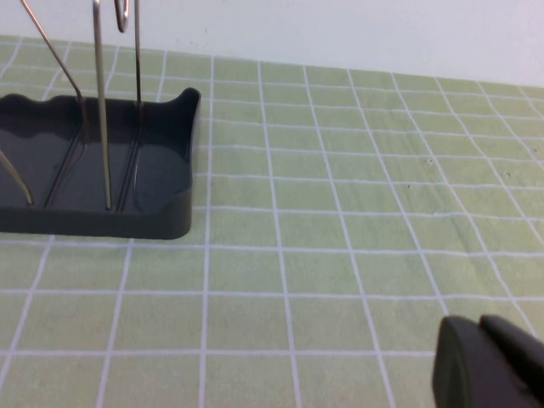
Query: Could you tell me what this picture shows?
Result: A dark tray-like holder with slots and thin metallic rods sits at the left of a pale green surface with a grid of light lines, and part of a dark gripper shows at the lower right.
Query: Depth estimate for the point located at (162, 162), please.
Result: The distance between the lens and the point located at (162, 162) is 0.399 metres.
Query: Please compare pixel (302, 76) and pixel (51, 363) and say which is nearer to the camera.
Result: In this photo, of pixel (302, 76) and pixel (51, 363), the one closer to the camera is pixel (51, 363).
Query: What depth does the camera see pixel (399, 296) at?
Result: The z-distance from the camera to pixel (399, 296) is 0.325 metres.
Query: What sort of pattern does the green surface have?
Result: It has a grid of pale lines that divides it into tile-like squares.
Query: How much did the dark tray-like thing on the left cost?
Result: Can't tell from the photo.
